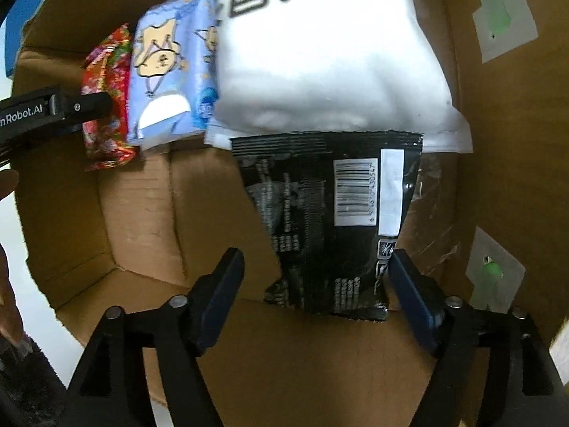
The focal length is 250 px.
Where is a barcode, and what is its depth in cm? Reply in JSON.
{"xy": [355, 175], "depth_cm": 10.1}
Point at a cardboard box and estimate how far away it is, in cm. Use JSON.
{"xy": [131, 236], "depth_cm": 18.2}
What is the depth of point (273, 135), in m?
0.101
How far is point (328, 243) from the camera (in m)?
0.115
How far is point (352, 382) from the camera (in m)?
0.101
